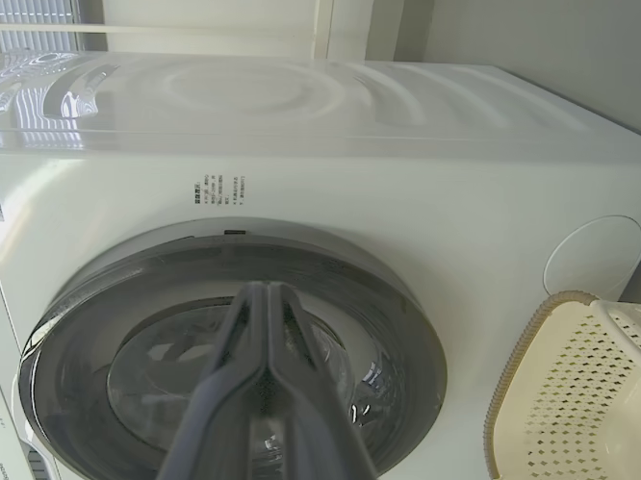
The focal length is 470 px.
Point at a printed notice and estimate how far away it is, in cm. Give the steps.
Location: (219, 189)
Edges: (193, 189), (245, 189)
Apparent size = 245 - 193 = 52 px
Actual size ~ 4.6 cm
Depth = focal length * actual size / apparent size = 470 * 4.6 / 52 = 41.6 cm
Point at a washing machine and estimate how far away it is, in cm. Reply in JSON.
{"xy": [87, 188], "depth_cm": 40.8}
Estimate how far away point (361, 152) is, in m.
0.412
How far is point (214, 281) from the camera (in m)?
0.407
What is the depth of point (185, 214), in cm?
42.6
